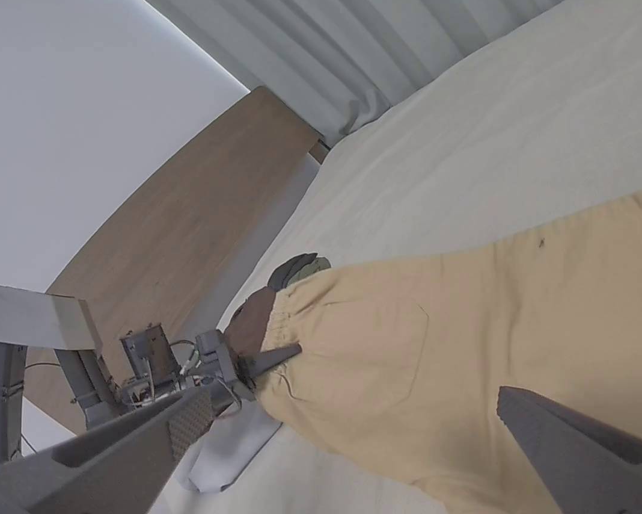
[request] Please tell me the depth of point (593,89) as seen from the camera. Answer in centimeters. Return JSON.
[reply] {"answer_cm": 31.7}
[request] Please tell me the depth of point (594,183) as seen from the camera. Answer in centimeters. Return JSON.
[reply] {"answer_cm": 24.8}
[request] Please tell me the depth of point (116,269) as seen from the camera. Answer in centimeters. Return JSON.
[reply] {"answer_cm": 88.6}
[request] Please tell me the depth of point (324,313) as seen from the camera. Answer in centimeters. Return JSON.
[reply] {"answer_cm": 39.3}
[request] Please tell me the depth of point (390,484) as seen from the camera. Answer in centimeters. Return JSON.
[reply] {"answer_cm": 24.6}
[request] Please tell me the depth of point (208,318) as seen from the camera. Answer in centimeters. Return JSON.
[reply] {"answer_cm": 100.5}
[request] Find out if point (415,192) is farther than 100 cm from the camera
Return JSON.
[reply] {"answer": false}
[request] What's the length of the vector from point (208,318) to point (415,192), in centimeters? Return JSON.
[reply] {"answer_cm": 77.7}
